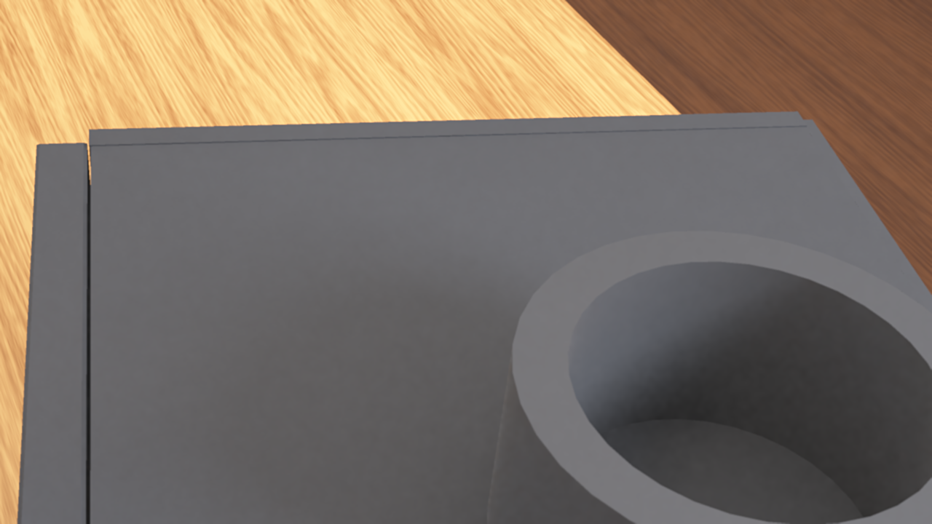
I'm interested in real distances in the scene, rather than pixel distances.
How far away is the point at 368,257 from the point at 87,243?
0.074 m

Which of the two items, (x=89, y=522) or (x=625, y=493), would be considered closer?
(x=625, y=493)

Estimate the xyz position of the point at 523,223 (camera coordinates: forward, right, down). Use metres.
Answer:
(0.409, 0.016, -0.011)

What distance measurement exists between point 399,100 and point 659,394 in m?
0.428

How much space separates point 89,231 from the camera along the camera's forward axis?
40.4cm

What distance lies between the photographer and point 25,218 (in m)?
0.645

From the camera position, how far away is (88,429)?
34.4 cm

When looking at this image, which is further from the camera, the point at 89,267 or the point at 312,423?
the point at 89,267

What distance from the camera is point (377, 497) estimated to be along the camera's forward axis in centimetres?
32.4

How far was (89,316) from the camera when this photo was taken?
14.87 inches

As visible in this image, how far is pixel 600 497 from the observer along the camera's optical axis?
265 mm

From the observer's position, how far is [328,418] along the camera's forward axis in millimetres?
342

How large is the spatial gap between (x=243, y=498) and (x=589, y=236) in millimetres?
133

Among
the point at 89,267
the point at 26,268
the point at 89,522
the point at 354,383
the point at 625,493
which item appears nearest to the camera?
the point at 625,493

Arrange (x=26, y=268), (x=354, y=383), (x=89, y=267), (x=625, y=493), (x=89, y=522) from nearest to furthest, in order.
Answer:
(x=625, y=493) < (x=89, y=522) < (x=354, y=383) < (x=89, y=267) < (x=26, y=268)

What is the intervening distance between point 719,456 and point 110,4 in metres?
0.552

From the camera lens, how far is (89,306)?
0.385 m

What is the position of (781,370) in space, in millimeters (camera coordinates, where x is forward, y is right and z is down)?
(338, 72, 25)

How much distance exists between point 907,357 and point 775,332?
3.3 cm

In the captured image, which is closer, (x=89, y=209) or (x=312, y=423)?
(x=312, y=423)

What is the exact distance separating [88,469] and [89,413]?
21 mm

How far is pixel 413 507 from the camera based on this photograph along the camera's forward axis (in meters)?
0.323

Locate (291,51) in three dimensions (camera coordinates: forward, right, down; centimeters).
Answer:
(77.9, -9.2, -11.1)
